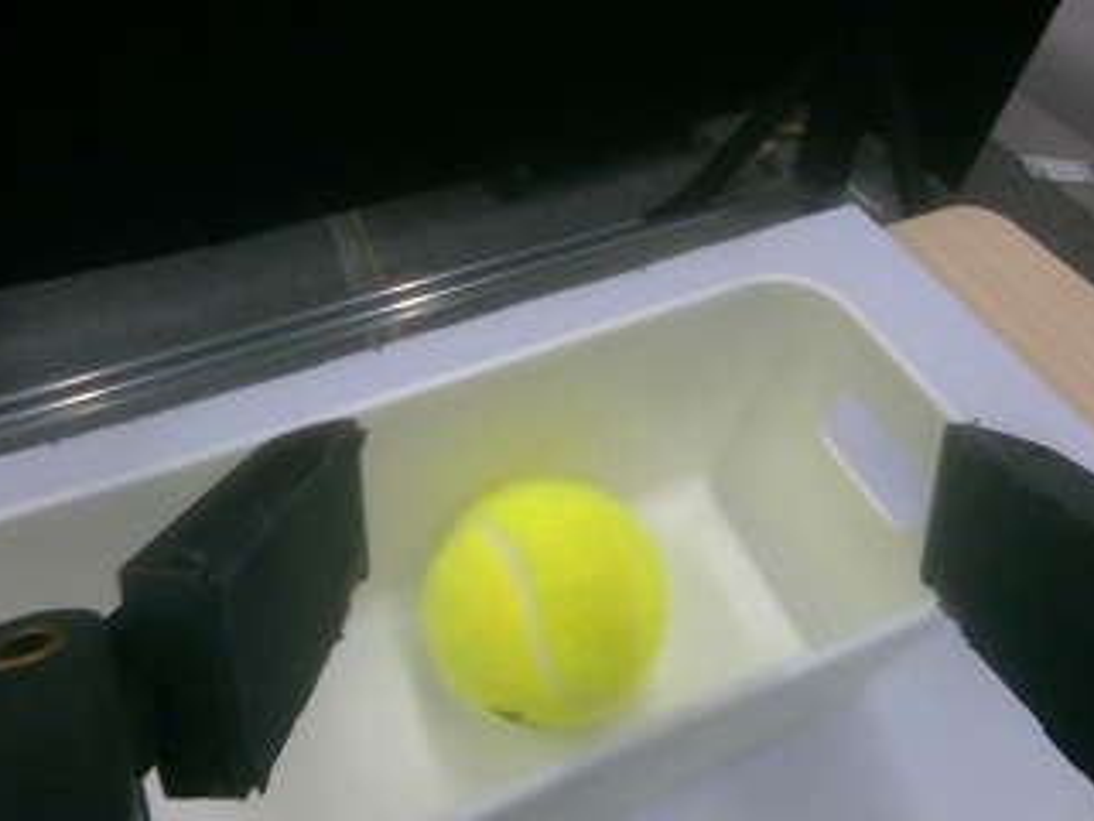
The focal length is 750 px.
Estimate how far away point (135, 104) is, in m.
0.933
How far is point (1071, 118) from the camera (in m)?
1.674
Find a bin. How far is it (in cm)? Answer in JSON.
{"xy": [777, 350], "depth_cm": 22.0}
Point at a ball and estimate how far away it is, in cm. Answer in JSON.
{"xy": [545, 603], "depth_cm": 19.0}
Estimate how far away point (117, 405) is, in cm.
109.5
